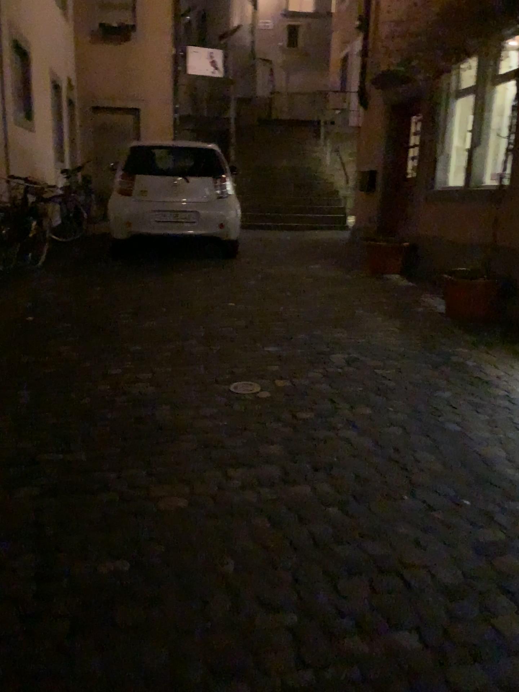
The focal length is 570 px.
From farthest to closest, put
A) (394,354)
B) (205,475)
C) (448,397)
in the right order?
(394,354) > (448,397) > (205,475)

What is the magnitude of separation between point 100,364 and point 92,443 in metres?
1.07

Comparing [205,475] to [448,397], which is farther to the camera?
[448,397]

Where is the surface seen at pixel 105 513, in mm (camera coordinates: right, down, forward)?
(-589, 675, 2209)

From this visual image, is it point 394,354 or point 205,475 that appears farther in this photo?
point 394,354

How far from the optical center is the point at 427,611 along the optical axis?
1752 millimetres

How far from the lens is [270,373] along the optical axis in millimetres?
3625

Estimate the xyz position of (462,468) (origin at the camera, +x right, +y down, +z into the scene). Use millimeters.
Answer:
(906, 574, 2549)

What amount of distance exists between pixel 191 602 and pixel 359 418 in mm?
1489

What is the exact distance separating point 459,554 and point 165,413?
1655 mm

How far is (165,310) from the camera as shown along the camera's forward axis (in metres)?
4.95

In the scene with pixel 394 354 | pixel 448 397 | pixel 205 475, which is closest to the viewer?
pixel 205 475

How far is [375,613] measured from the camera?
1749mm

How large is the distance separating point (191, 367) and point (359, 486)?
5.33 feet

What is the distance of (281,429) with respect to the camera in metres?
2.91

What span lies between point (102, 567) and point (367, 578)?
0.89 meters

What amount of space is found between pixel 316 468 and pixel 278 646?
1.00 m

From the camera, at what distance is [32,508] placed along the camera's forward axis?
7.32ft

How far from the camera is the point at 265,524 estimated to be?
216cm

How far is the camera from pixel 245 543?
80.9 inches

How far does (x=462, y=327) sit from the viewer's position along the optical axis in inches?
183

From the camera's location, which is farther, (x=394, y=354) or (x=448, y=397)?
(x=394, y=354)

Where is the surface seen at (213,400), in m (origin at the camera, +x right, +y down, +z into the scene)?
(-0.25, 0.35, 3.25)
